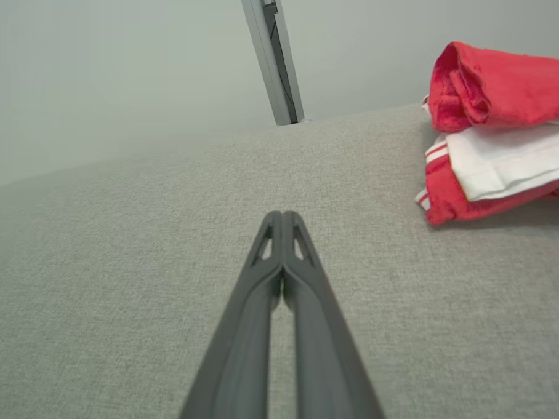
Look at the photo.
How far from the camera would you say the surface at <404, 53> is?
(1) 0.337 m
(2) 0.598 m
2
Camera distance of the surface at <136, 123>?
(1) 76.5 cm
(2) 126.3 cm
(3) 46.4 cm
1
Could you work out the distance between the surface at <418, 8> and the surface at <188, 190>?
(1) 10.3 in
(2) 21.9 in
2
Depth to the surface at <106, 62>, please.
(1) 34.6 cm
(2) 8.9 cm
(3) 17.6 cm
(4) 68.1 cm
4
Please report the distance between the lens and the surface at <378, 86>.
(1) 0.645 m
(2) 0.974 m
1
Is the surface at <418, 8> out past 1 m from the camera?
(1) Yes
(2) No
2
